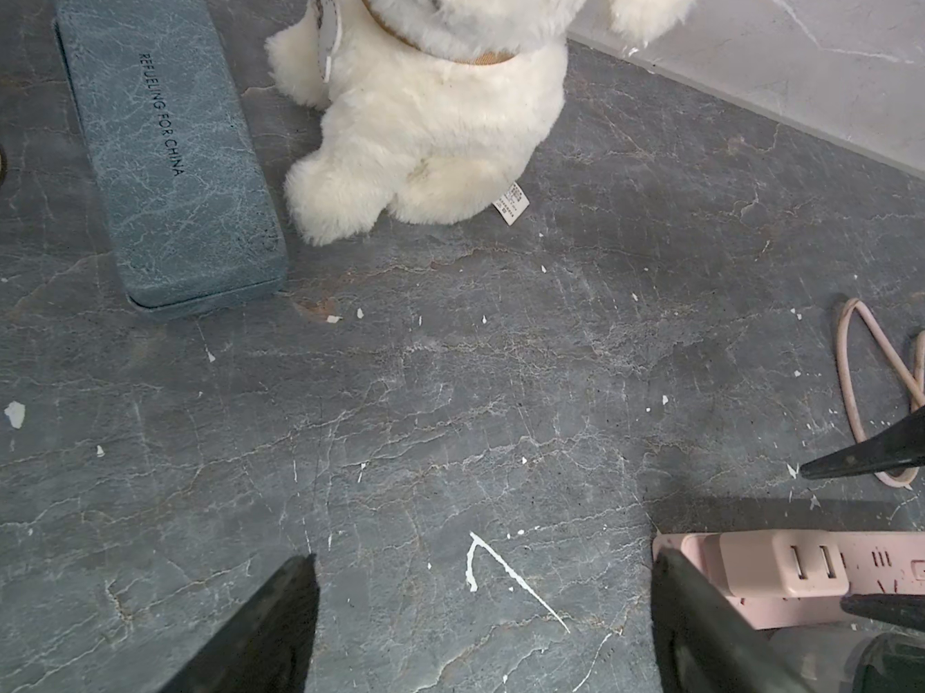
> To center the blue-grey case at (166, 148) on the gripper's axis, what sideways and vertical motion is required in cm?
14.6 centimetres to the left and 5.8 centimetres up.
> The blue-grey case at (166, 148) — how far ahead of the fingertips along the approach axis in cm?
Approximately 16.1 centimetres.
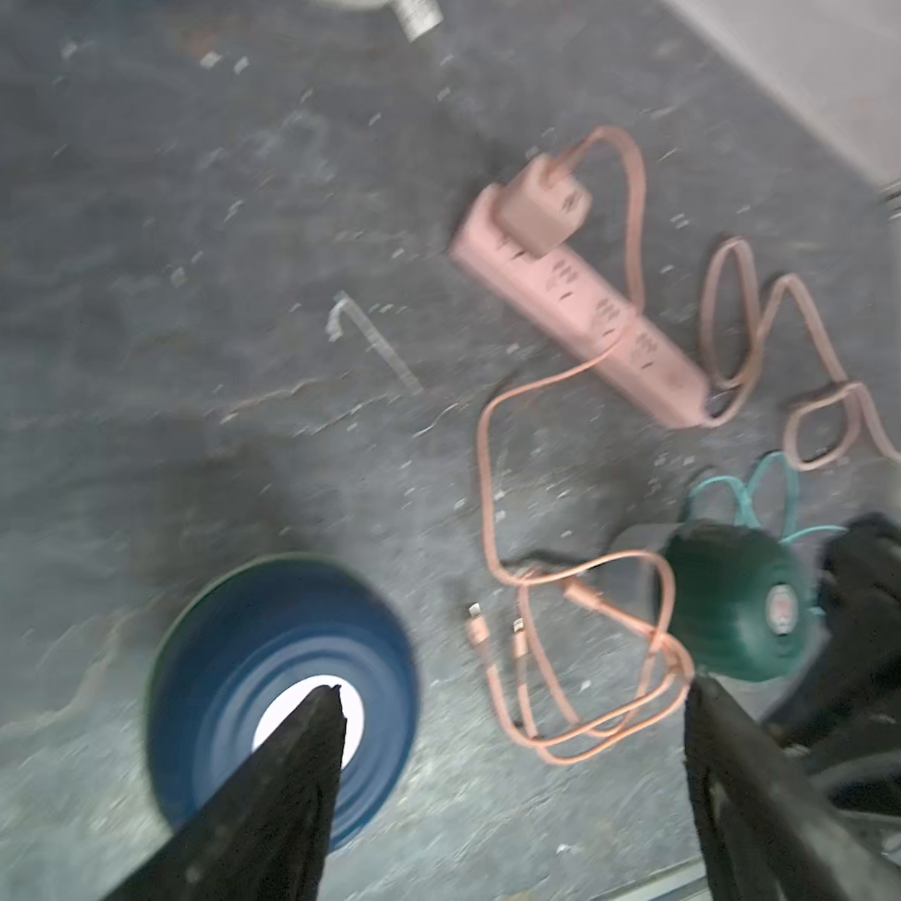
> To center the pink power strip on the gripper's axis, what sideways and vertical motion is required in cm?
4.8 centimetres to the right and 0.0 centimetres up.
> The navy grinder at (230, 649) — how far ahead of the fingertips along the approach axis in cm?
Approximately 4.2 centimetres.
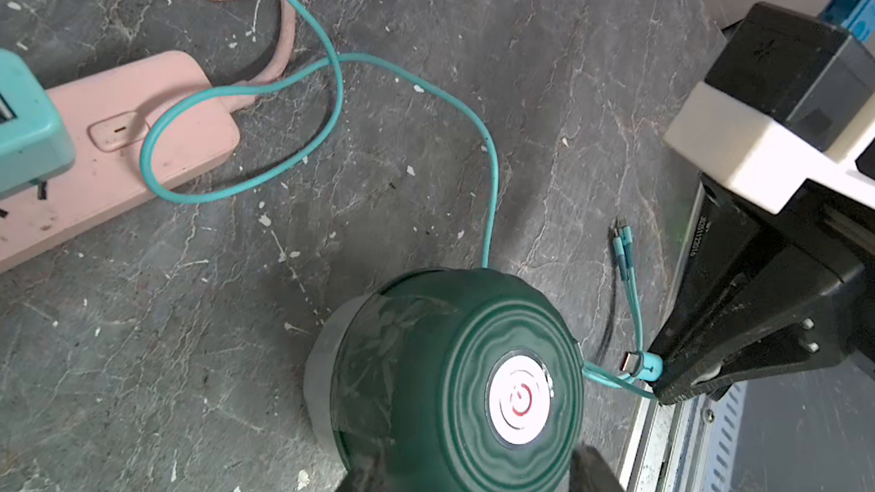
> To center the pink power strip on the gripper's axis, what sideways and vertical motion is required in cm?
15.1 centimetres to the left and 1.5 centimetres up.
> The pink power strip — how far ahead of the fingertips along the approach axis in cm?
Approximately 7.7 centimetres.
